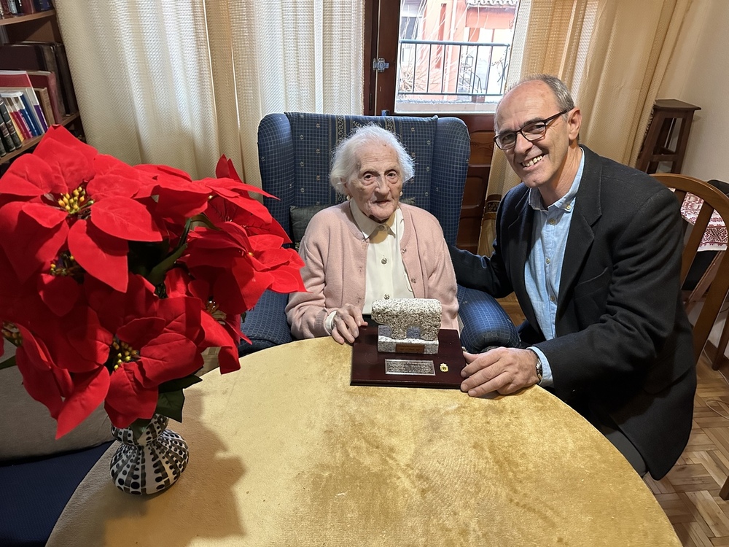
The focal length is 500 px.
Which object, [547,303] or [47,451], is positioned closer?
[47,451]

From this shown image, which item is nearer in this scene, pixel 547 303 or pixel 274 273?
pixel 274 273

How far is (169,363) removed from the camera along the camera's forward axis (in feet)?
2.11

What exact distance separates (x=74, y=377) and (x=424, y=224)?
4.37 ft

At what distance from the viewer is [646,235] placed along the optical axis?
1255mm

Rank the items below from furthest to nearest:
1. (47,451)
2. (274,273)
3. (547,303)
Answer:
(547,303) → (47,451) → (274,273)

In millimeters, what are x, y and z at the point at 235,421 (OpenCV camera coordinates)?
(-281, 324, 1093)

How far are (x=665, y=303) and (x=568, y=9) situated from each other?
1.84 metres

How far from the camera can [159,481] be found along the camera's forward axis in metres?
0.91

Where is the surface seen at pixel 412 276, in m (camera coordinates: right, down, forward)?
(0.17, 0.01, 1.74)

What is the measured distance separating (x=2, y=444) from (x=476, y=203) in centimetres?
250

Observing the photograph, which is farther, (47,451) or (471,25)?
(471,25)

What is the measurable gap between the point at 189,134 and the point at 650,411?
2.25m

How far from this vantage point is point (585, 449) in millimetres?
1045

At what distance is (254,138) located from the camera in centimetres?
254

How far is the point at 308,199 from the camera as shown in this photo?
6.81 feet

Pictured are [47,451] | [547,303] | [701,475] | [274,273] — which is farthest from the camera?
[701,475]

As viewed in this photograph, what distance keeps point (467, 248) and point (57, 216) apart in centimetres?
278

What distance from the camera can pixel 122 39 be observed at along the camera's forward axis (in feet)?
7.38

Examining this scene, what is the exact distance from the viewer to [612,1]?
246 cm

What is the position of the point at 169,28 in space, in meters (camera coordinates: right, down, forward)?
(-0.89, -1.11, 2.27)

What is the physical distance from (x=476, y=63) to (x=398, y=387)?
7.03 feet

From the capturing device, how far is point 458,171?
2.07 m
